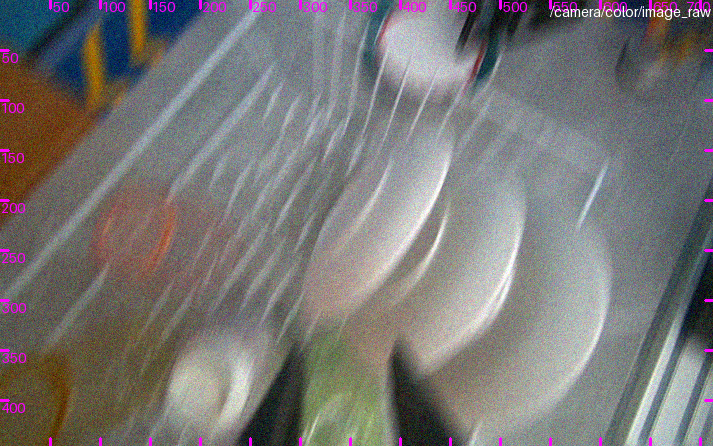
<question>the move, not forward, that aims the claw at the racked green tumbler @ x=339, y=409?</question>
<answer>Left 0.4cm, down 9.2cm.</answer>
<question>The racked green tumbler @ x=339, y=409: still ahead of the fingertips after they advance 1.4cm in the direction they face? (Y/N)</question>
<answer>Y.</answer>
